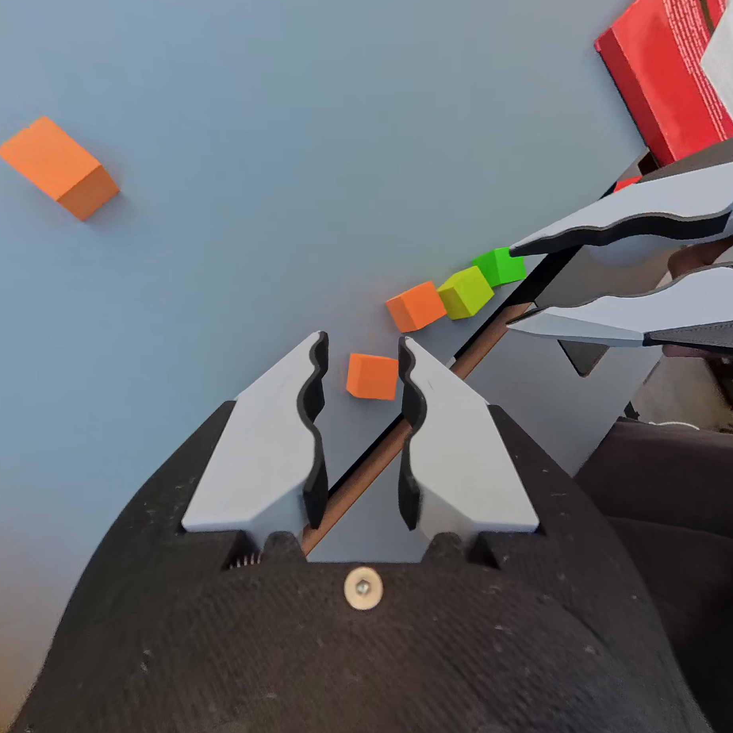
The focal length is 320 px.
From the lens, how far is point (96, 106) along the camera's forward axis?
0.548 ft

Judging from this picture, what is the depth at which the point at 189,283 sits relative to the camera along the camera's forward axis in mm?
183

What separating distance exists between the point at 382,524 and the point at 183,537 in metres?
0.19

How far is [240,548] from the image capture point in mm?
60

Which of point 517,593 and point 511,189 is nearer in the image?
point 517,593

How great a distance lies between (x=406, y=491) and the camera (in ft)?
0.25

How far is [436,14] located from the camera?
0.24m

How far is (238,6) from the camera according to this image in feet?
0.62

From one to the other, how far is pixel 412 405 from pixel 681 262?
0.21 metres

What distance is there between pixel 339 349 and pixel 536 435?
0.19 metres

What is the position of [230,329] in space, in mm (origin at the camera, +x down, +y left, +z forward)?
(-21, 82, 192)

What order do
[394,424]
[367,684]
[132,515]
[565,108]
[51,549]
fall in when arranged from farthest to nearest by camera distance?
[565,108]
[394,424]
[51,549]
[132,515]
[367,684]

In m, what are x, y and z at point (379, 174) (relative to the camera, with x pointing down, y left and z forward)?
(-0.132, -0.009, 0.224)

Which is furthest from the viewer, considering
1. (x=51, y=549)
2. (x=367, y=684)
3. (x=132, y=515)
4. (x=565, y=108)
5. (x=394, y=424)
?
(x=565, y=108)

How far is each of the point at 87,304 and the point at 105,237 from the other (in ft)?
0.12

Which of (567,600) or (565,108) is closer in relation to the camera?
(567,600)

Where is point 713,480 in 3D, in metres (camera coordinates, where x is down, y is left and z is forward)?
(0.083, -0.250, 0.228)

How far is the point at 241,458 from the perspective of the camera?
77 mm

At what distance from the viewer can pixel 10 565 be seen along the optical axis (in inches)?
6.19

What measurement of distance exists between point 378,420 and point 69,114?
0.24m

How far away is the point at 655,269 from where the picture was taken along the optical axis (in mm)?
333

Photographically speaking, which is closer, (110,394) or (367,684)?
(367,684)

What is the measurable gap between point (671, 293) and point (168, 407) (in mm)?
261
